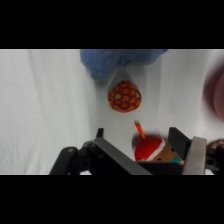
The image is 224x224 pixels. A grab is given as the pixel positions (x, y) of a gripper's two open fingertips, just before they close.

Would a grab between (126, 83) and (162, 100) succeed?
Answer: No

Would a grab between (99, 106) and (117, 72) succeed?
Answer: No

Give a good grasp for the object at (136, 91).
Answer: [[105, 104], [144, 90]]

